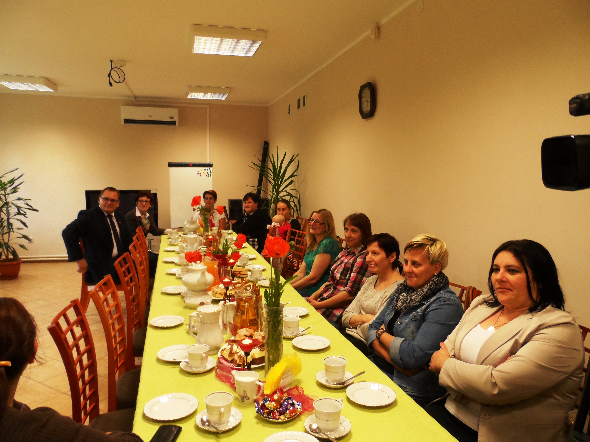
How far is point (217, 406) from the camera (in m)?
1.19
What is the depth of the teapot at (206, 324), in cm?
174.7
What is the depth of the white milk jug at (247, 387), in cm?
137.2
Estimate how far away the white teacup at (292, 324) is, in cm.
191.5
